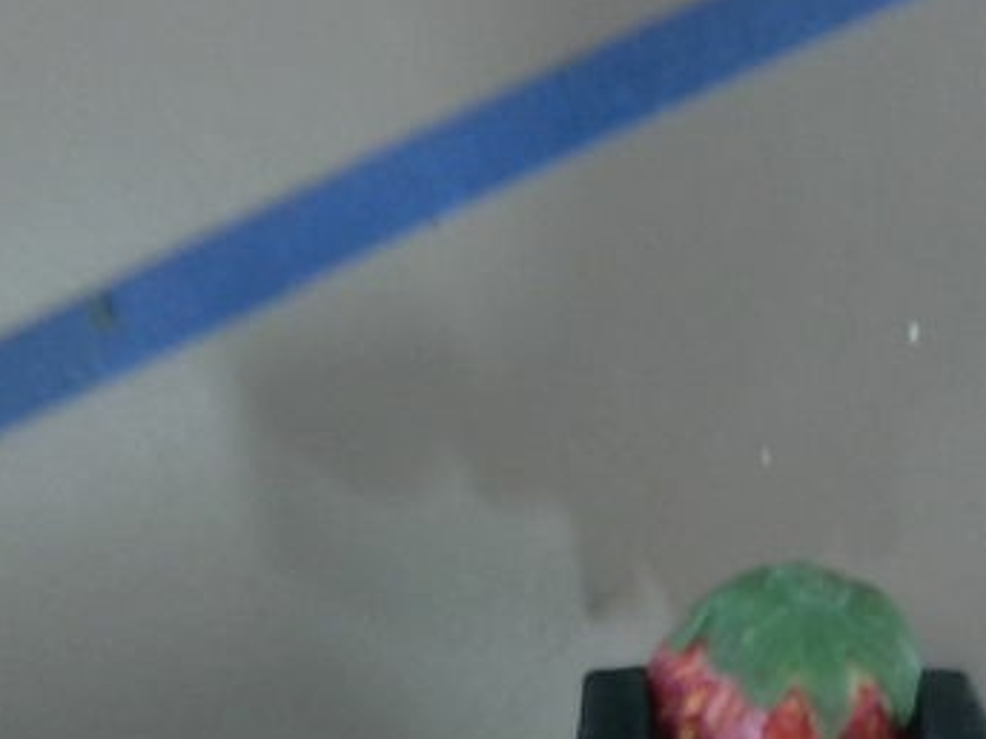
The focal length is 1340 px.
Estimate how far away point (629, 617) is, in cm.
15.9
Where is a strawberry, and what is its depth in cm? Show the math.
Position in the image: (786, 677)
Edge pixels: (652, 716), (910, 716)
Span in the image = 910 - 652 = 258 px
Real span ≈ 2.7 cm
Distance from the camera = focal length · real span / span in the image = 1340 · 2.7 / 258 = 14.0 cm
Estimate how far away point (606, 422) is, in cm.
15.2
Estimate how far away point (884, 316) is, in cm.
15.6
